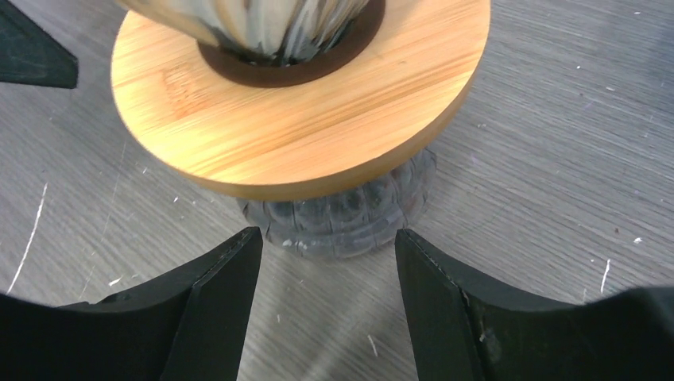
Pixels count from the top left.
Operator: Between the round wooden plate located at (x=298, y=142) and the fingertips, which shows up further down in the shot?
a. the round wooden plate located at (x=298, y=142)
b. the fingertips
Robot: b
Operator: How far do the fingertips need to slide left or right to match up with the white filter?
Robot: Left 1.2 centimetres.
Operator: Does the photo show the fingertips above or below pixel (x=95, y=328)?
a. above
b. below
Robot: a
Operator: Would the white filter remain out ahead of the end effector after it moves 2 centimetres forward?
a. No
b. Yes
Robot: a
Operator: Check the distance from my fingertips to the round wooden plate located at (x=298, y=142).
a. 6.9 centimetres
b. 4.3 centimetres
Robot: a
